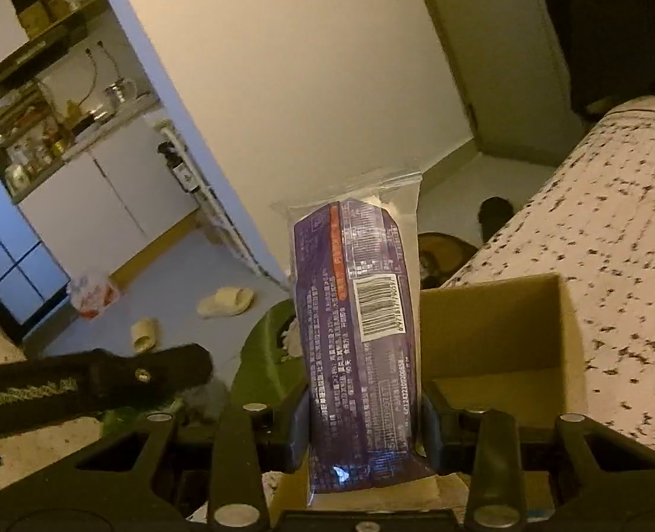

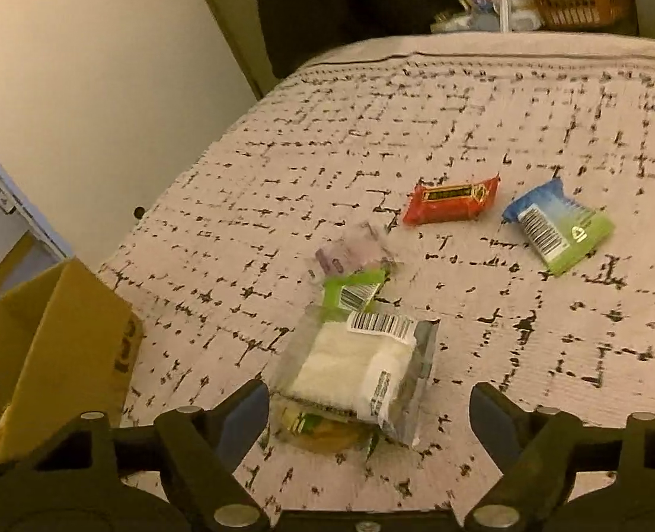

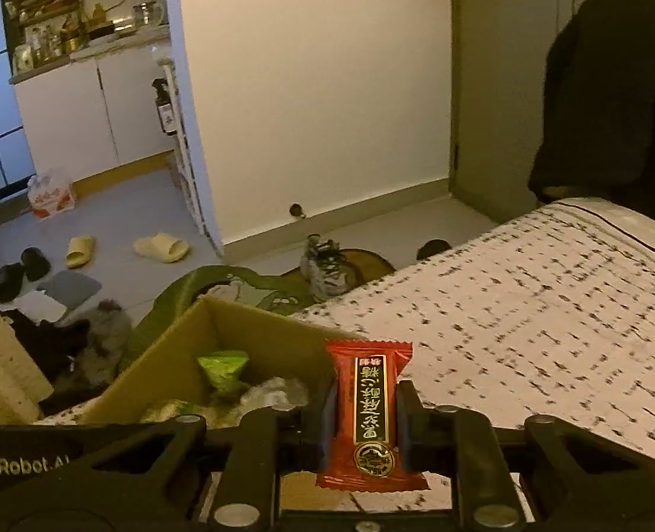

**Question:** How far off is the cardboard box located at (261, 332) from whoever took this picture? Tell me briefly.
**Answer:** About 33.6 centimetres.

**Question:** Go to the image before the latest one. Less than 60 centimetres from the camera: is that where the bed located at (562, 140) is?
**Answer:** Yes.

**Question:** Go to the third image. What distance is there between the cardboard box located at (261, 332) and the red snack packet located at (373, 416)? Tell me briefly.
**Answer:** approx 22.5 centimetres

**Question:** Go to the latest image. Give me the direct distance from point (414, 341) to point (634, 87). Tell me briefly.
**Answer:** They're about 45.3 centimetres apart.

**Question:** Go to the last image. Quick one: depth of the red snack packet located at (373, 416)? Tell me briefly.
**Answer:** 12.1 centimetres.

